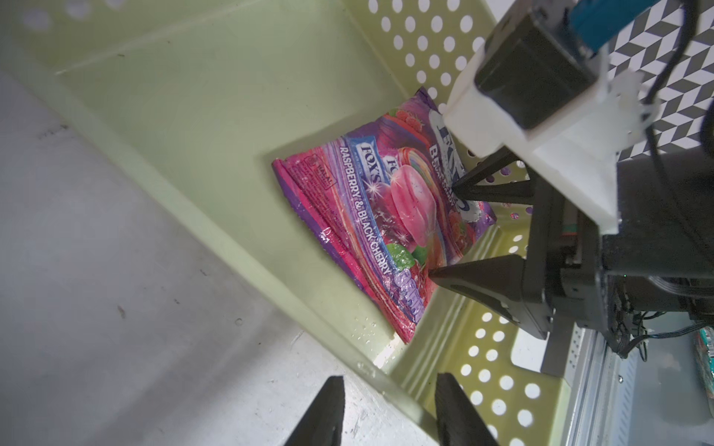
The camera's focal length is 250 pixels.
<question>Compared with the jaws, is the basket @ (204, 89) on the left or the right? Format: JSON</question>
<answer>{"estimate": "left"}</answer>
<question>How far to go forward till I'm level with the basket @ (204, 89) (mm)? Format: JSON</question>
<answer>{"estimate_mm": 101}</answer>
